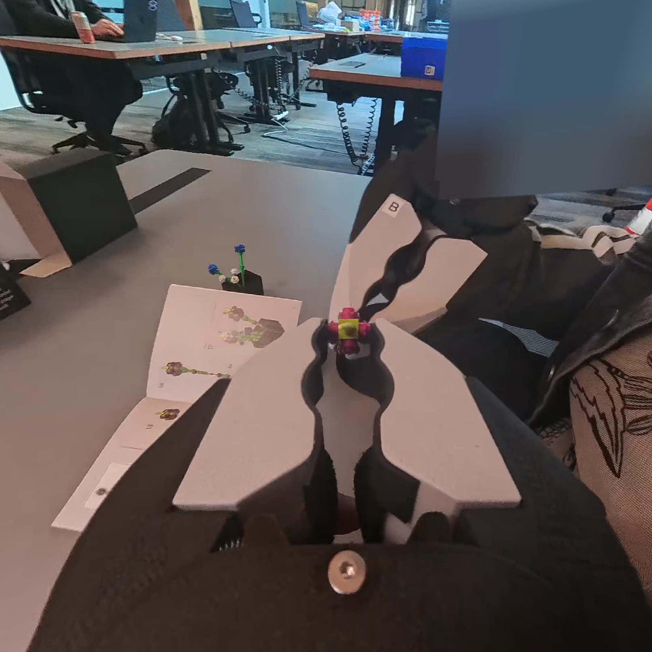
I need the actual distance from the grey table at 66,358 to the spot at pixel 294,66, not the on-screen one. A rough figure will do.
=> 531 cm.
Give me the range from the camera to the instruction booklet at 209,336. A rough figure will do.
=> 29 cm.
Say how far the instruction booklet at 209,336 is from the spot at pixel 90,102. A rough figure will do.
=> 269 cm.
